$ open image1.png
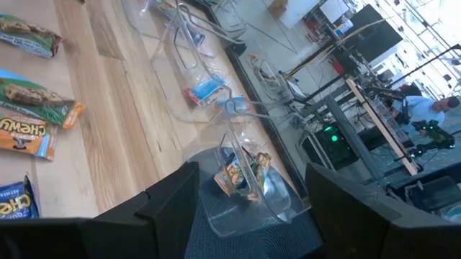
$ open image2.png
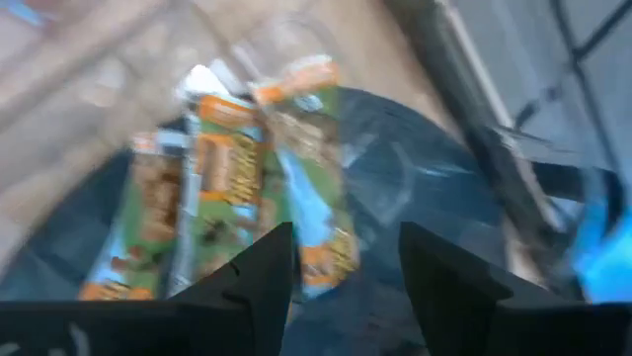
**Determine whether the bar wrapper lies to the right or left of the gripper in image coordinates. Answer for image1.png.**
left

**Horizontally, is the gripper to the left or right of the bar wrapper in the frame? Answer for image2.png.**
right

